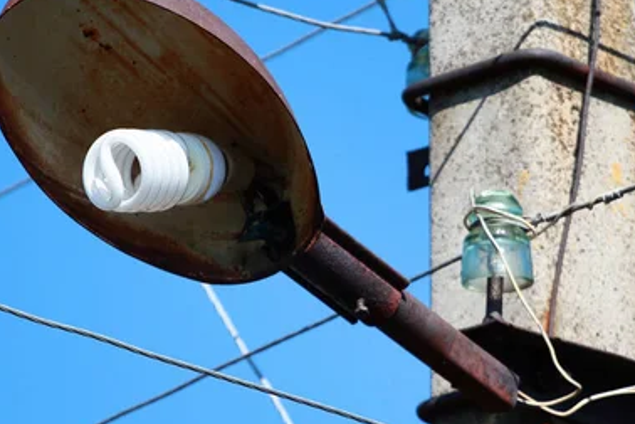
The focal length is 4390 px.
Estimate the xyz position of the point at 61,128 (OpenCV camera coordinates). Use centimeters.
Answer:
(-42, -14, 712)

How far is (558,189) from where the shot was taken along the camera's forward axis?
918 centimetres

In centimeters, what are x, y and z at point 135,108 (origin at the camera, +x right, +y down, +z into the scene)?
(-29, -16, 694)

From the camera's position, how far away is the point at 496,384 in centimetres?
847

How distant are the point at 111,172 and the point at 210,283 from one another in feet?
2.21

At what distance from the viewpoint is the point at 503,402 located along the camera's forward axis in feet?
28.0

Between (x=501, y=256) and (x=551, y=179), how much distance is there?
1.70 ft

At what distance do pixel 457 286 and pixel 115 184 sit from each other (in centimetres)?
276

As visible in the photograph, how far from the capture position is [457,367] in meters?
8.30

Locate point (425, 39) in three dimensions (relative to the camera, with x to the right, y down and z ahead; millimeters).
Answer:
(290, -461, 11742)

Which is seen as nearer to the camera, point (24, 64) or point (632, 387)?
point (24, 64)

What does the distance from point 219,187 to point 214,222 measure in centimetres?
21

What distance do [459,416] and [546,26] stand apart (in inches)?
38.3

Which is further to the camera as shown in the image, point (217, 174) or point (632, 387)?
point (632, 387)

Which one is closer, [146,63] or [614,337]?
[146,63]

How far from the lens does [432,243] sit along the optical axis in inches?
369

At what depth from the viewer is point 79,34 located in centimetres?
684

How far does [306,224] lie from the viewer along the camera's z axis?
7.00 meters

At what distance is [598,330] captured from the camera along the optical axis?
908 cm

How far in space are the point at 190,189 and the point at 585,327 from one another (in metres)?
2.41

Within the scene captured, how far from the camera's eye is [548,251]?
903cm
